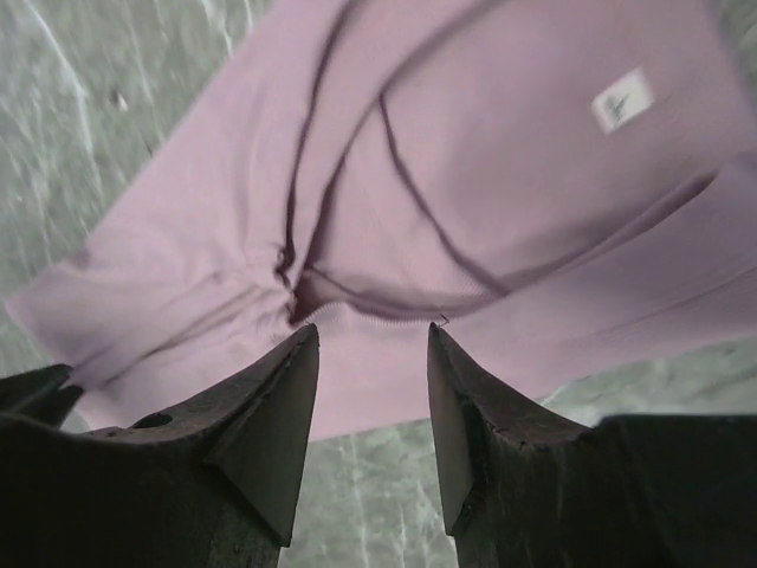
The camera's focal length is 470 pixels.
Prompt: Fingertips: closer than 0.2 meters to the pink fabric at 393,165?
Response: Yes

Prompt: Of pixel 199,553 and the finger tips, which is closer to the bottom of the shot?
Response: Pixel 199,553

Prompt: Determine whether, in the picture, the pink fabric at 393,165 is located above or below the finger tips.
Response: Above

